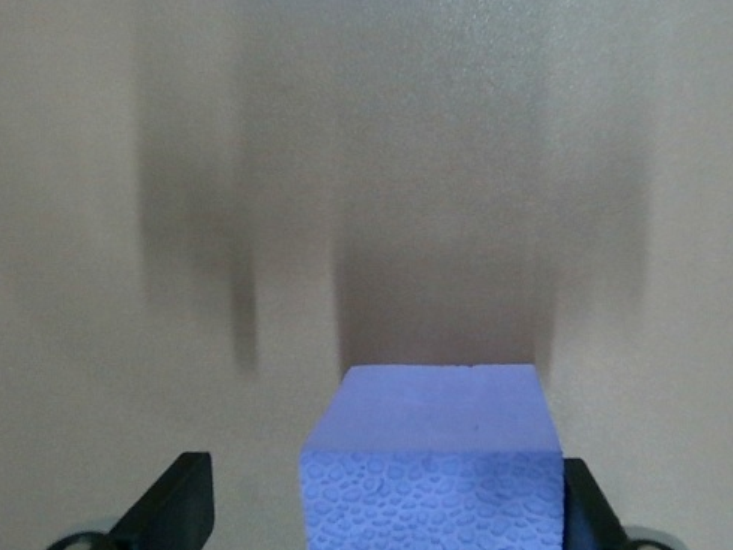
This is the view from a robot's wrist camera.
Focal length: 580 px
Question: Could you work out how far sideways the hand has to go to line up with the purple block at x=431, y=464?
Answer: 1.3cm to the right.

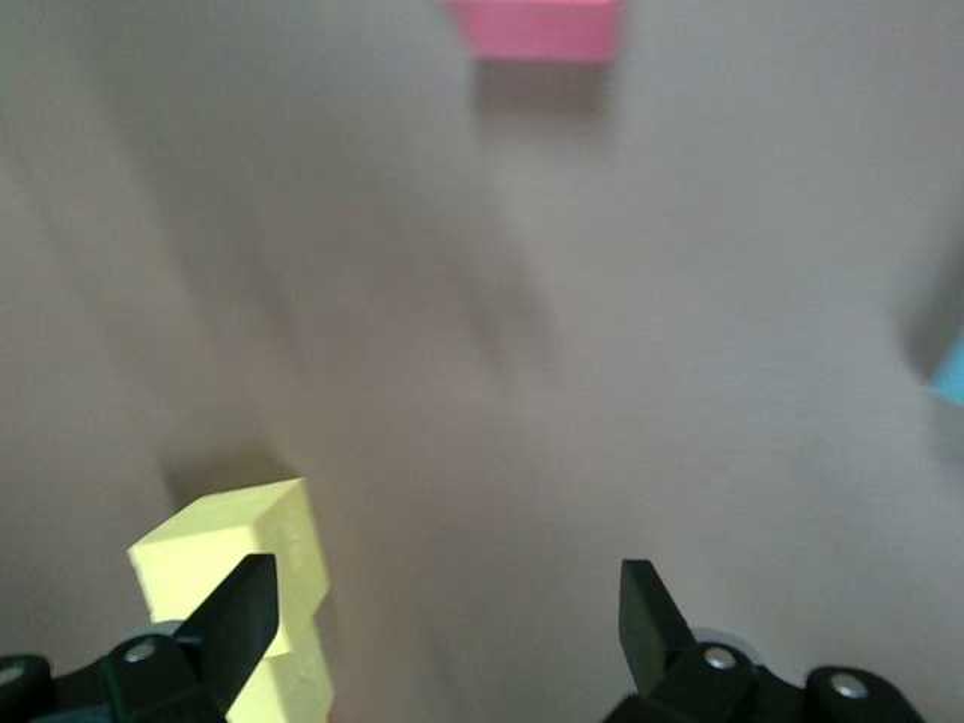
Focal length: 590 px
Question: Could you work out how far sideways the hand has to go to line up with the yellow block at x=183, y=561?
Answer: 12.2cm to the left.

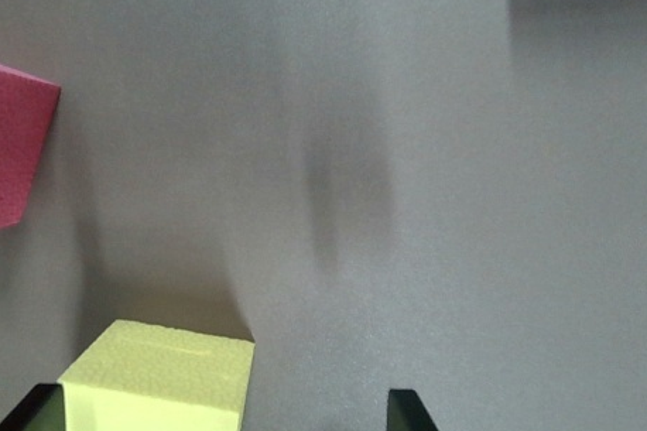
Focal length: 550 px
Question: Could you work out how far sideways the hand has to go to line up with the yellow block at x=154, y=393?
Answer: 2.3cm to the left.

